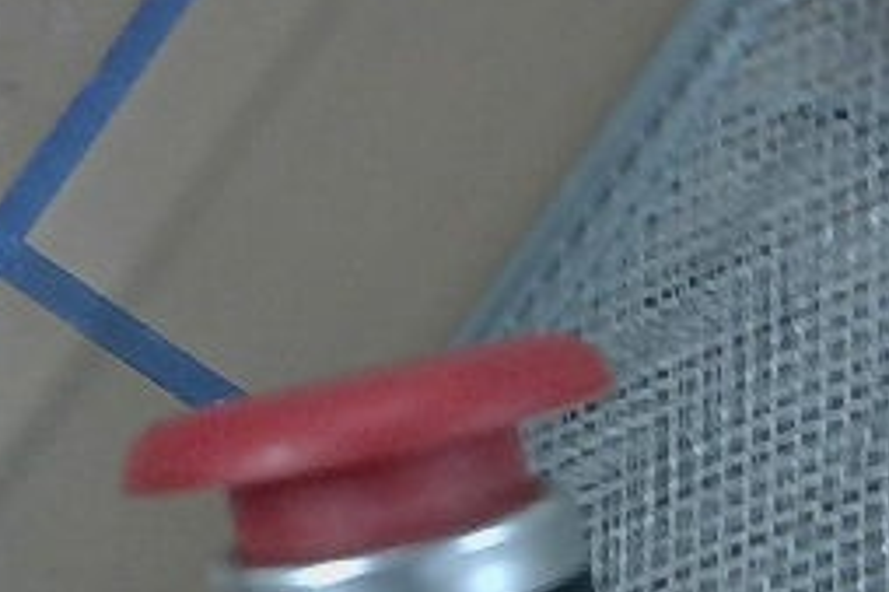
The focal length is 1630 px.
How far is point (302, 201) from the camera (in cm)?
38.1
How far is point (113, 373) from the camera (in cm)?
37.9
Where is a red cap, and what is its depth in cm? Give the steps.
Pixel: (393, 457)
Edges: (356, 374), (395, 545)
Size in pixels = √((395 - 356)² + (545 - 374)²) = 175 px
Actual size ≈ 1.5 cm
Distance from the camera = focal length × actual size / size in pixels = 1630 × 1.5 / 175 = 14.0 cm
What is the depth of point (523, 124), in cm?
38.0
